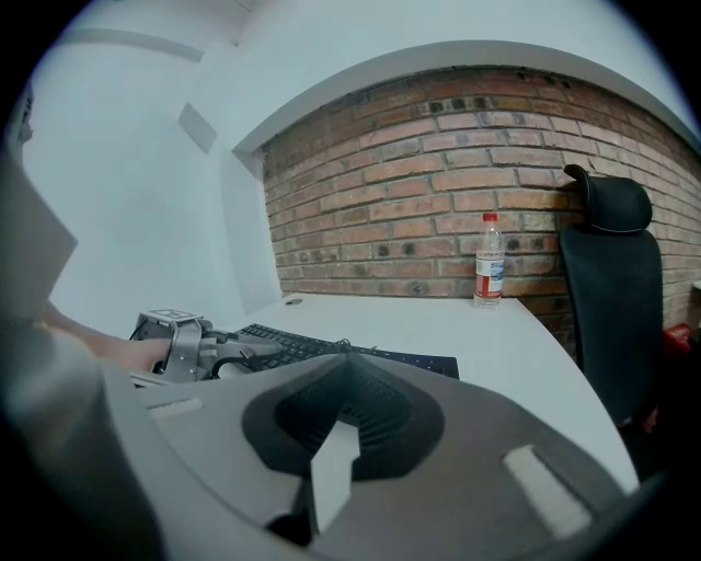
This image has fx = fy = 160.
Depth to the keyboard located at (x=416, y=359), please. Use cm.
That's 21.0cm.
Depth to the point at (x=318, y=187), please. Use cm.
That's 57.8cm.
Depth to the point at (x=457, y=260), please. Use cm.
That's 43.4cm.
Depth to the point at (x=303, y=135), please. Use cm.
That's 54.7cm.
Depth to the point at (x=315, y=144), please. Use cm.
That's 53.7cm.
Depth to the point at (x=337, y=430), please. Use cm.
That's 15.5cm.
